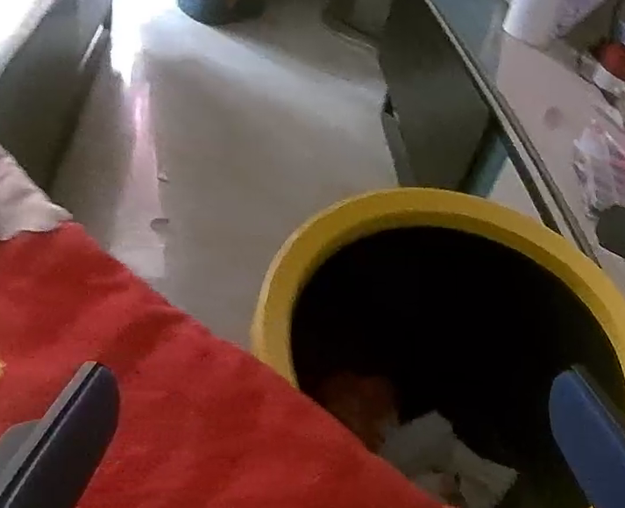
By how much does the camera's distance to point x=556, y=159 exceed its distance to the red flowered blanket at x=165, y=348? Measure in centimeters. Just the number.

43.8

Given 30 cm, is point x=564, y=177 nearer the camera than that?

no

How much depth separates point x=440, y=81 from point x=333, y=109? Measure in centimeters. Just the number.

49.1

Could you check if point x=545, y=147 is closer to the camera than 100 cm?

yes

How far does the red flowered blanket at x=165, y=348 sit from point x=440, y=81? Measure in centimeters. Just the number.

86.7

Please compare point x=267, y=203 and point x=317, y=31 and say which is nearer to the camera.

point x=267, y=203

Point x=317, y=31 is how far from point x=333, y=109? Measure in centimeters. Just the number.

50.4

